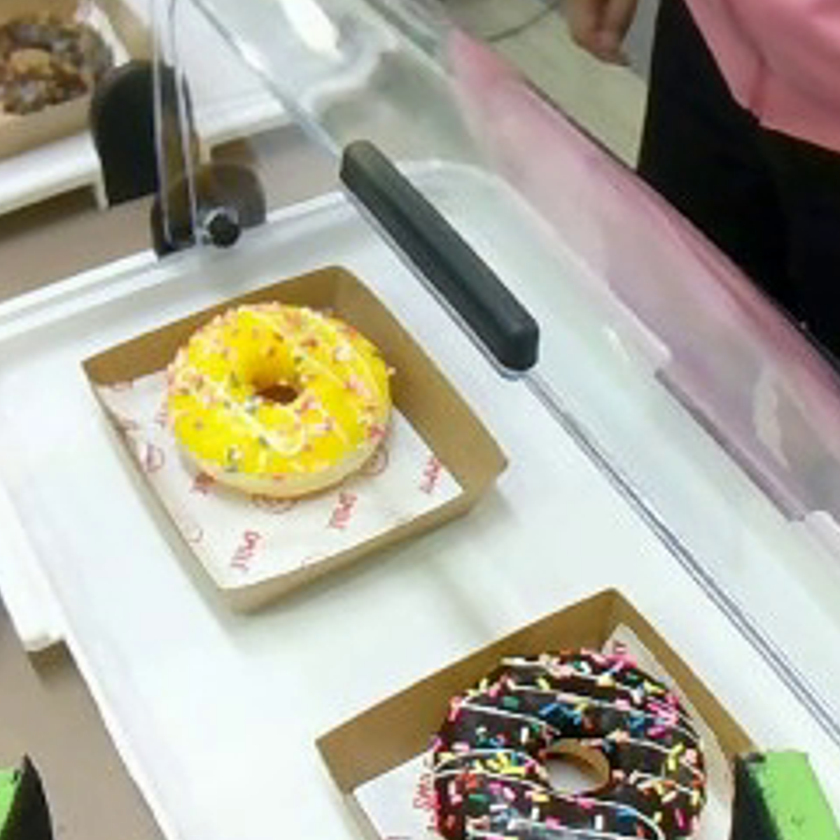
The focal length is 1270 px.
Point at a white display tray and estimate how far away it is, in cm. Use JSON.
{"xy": [215, 701], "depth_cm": 45.5}
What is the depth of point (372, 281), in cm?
60.4
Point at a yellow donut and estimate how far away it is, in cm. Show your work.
Pixel: (278, 393)
Edge pixels: (169, 400), (390, 400)
Span in pixels = 390 - 169 = 221 px
Actual span ≈ 9.2 cm
Depth = focal length · actual span / span in pixels = 1270 · 9.2 / 221 = 52.9 cm
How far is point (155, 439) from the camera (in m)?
0.53
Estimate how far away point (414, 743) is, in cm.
44.1
